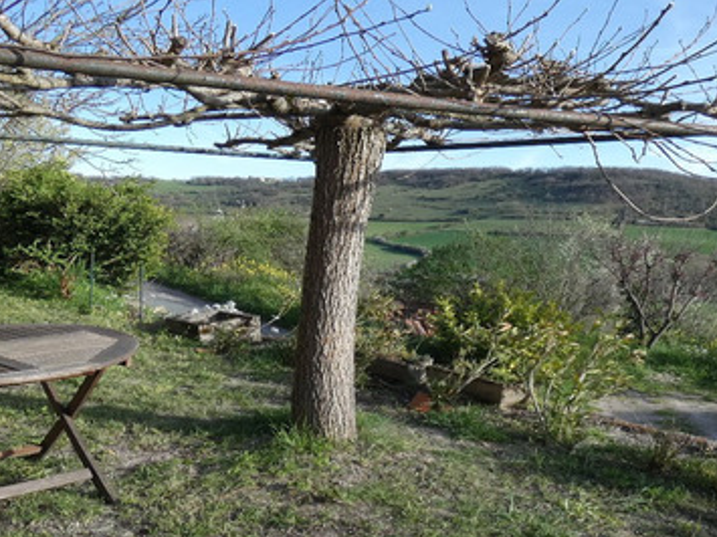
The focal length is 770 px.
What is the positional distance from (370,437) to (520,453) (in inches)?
37.5

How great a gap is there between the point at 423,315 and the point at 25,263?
6.18 meters

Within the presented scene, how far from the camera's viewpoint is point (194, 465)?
167 inches

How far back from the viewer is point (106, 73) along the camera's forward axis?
7.40 ft

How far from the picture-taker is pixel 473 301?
700cm

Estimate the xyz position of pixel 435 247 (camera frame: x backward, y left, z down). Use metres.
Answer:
(-12.55, -1.25, -0.34)

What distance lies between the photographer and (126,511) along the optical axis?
356 centimetres

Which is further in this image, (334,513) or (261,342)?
(261,342)

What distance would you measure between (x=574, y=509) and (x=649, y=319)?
9.32 meters

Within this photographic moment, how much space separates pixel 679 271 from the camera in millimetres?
11988

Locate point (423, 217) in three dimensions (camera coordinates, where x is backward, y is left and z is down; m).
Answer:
(-24.06, -2.01, -1.59)

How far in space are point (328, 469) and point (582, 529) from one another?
1364 millimetres

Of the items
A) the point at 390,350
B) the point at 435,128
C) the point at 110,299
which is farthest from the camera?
the point at 110,299

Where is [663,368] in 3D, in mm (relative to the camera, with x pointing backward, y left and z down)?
(-9488, -3761, 1240)

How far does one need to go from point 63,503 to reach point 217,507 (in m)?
0.74

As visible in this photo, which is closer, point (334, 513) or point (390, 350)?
point (334, 513)

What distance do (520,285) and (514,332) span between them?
5460mm

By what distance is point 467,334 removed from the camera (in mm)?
6200

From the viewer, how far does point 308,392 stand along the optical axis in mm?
4604

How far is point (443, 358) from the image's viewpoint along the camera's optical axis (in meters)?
7.02

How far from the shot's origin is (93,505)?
3620mm

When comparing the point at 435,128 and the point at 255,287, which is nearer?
the point at 435,128

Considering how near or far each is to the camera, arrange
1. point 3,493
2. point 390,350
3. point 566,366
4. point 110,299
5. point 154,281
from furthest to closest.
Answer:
point 154,281 → point 110,299 → point 390,350 → point 566,366 → point 3,493
